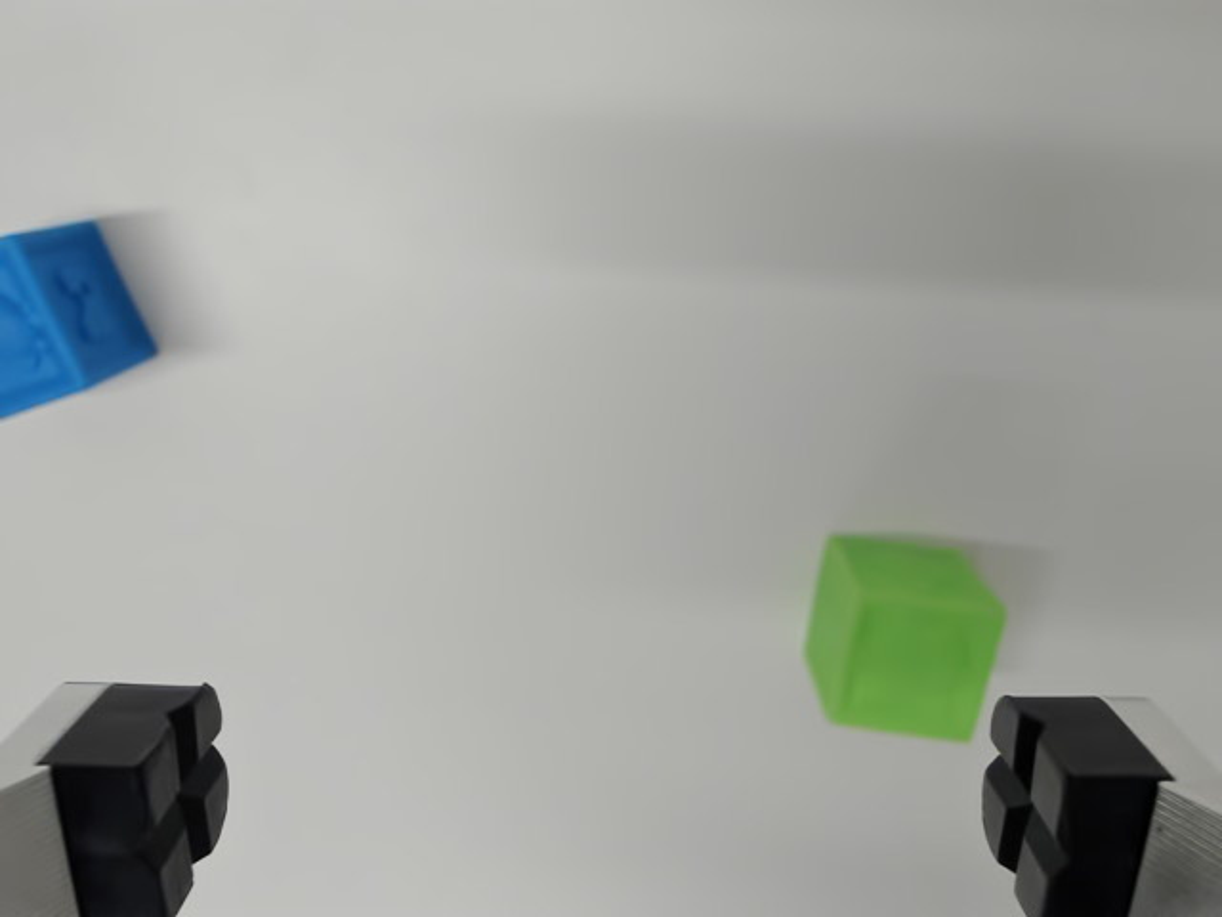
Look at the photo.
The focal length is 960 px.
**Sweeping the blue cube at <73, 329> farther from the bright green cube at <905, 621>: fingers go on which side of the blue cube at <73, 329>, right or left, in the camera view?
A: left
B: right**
B

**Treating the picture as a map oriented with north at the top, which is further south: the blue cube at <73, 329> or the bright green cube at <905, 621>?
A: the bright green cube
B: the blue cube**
A

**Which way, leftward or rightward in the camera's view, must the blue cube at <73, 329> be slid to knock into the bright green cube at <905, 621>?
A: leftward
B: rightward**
B

